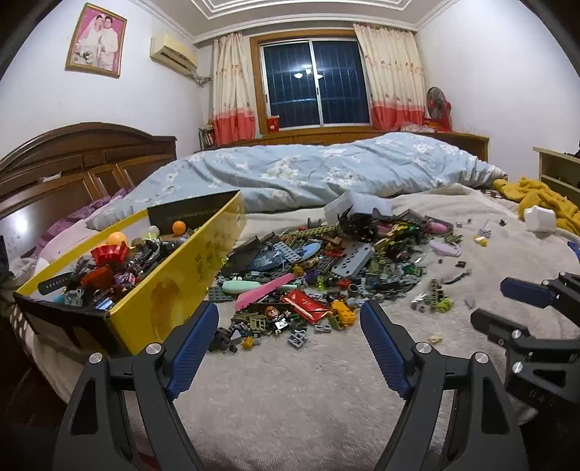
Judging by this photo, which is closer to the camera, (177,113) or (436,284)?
(436,284)

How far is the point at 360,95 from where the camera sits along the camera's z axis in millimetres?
2418

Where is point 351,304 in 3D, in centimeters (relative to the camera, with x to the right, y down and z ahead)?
(6.6, 6.6, 23.0)

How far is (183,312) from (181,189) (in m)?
0.709

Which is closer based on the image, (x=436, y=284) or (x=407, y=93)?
(x=436, y=284)

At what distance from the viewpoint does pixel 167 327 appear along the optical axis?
0.183 metres

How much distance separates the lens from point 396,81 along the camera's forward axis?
209.9 cm

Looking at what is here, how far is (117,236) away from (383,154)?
0.864m

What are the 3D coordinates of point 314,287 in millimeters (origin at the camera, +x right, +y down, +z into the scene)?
(32, 57, 286)

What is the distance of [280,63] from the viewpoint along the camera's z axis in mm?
2299

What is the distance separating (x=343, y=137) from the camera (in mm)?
2396

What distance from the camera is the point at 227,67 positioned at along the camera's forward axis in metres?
2.038

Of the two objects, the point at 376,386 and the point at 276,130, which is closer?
the point at 376,386

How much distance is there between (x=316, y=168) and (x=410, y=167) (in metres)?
0.348

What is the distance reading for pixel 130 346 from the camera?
127mm

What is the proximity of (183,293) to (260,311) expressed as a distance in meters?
0.090

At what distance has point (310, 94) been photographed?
97.65 inches

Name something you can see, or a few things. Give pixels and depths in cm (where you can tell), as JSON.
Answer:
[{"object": "beige blanket", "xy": [290, 391], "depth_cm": 15.5}, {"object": "yellow box", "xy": [174, 290], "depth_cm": 20.3}, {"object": "wooden headboard", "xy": [72, 159]}, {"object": "yellow cloth", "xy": [543, 199]}, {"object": "blue floral duvet", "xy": [308, 170], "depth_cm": 73.6}]
